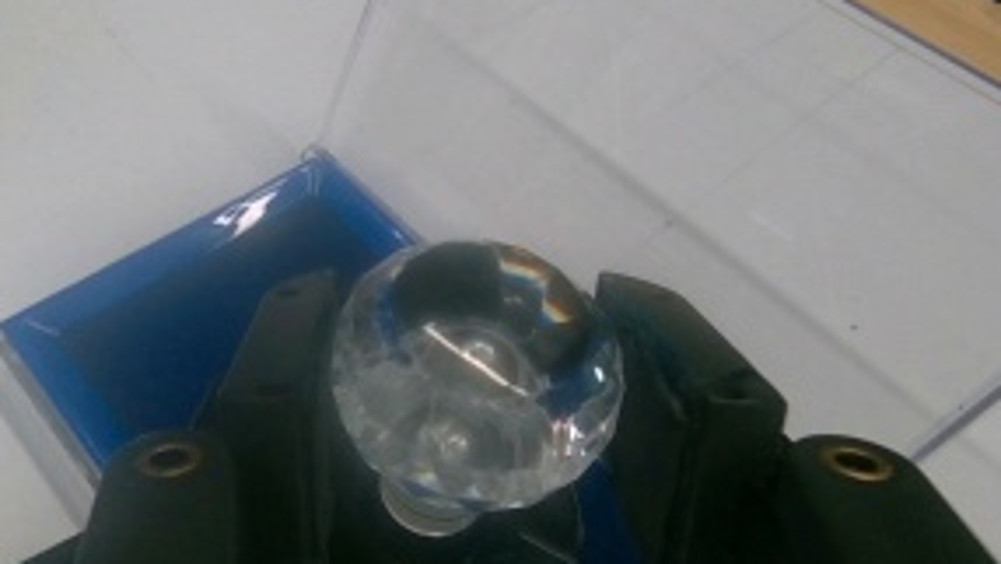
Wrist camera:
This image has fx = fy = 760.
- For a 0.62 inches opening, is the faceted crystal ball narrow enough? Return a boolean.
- false
